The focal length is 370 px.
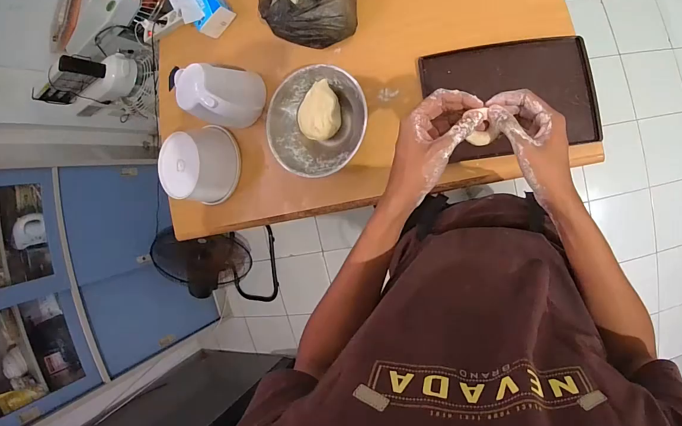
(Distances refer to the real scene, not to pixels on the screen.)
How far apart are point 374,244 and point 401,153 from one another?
0.346ft

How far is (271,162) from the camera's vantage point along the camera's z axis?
916mm

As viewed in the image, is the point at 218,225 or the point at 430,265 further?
the point at 218,225

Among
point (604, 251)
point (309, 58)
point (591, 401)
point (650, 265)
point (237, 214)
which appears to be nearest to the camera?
point (591, 401)

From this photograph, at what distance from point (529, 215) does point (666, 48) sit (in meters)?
1.398

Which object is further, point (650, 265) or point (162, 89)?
point (650, 265)

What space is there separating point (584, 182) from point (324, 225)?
3.787 feet

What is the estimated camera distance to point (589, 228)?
1.069 ft

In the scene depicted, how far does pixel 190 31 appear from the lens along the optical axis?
94.8cm

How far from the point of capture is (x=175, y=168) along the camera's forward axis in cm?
86.4

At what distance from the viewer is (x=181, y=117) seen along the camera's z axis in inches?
38.74

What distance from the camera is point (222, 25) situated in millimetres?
888

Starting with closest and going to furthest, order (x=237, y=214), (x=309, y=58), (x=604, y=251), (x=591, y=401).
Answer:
(x=591, y=401) < (x=604, y=251) < (x=309, y=58) < (x=237, y=214)

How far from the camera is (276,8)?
0.716 m

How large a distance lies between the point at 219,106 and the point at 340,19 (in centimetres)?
32.5

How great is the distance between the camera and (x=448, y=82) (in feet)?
2.367

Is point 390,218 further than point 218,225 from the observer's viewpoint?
No

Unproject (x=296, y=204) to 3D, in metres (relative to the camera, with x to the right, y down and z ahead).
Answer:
(-0.112, -0.020, 0.906)

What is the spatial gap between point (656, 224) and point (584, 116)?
0.975 m

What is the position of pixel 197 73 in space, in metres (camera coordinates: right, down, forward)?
(-0.333, -0.294, 0.725)

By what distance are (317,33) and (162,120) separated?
0.625 meters

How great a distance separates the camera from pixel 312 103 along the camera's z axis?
0.785 m

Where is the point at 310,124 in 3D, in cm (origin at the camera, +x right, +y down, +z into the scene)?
(-7.2, -19.2, 78.5)
